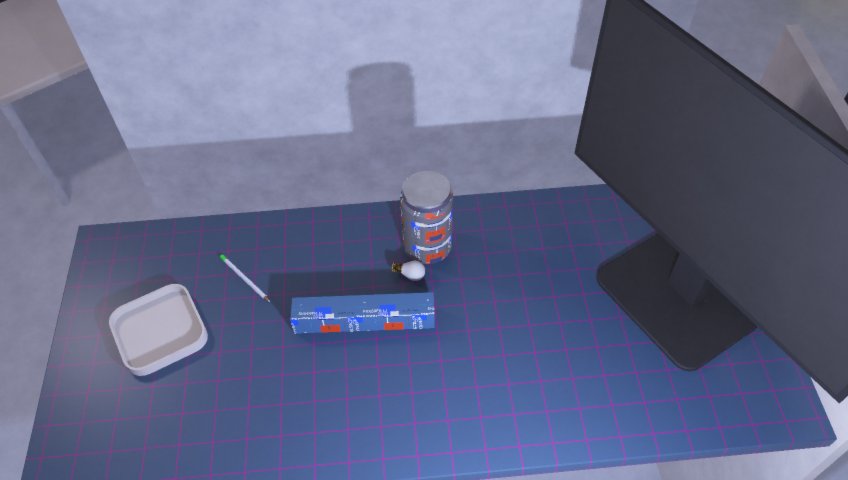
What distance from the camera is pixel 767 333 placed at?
3.458 ft

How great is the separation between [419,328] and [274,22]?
2.131ft

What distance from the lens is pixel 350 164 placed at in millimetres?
1744

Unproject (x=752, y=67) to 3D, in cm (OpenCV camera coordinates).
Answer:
(118.6, -62.3, 273.2)

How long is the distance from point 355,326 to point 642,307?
45.3cm

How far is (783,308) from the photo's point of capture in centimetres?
100.2

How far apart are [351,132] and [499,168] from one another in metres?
0.373

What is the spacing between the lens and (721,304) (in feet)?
3.928

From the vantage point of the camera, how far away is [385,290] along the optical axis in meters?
1.235

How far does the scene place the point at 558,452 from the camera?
1069 mm

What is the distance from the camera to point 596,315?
1.200m

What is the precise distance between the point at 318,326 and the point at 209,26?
62.7 cm

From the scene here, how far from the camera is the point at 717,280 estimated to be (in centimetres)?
109.4

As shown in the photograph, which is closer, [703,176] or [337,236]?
[703,176]

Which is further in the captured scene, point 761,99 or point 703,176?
point 703,176

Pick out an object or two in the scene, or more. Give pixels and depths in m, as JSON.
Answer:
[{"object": "monitor", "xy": [717, 200], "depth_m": 1.016}, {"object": "bulb", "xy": [410, 270], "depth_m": 1.221}]

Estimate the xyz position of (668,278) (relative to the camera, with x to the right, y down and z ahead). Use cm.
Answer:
(39.7, 6.2, 122.8)

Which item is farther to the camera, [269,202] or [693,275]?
[269,202]
